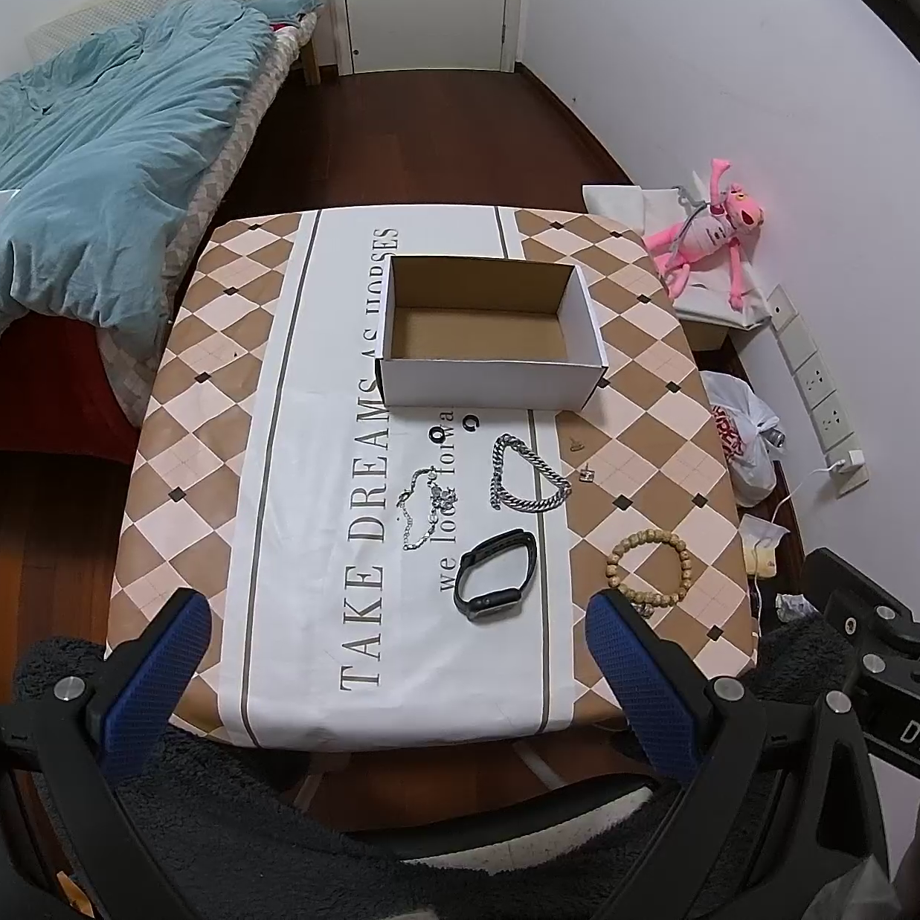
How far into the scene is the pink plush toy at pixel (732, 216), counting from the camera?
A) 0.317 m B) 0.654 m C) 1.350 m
B) 0.654 m

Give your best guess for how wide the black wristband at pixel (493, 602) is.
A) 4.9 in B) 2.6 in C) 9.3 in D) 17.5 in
B) 2.6 in

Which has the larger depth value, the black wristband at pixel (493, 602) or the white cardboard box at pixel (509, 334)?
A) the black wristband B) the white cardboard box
B) the white cardboard box

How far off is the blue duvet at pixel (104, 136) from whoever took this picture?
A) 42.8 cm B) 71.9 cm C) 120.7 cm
A) 42.8 cm

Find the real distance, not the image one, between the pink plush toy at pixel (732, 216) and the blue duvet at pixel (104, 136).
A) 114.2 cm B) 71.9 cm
A) 114.2 cm

